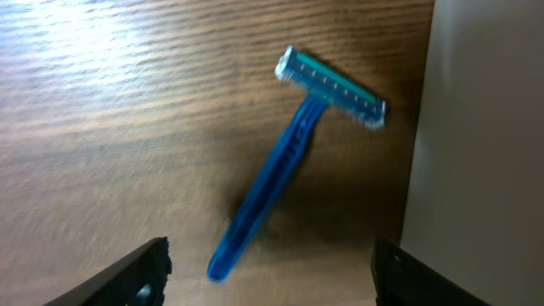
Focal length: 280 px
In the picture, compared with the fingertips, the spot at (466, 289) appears lower.
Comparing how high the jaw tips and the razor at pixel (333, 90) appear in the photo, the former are lower.
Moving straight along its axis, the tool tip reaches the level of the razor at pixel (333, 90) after 4.0 centimeters.
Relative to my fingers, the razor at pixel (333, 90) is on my right.
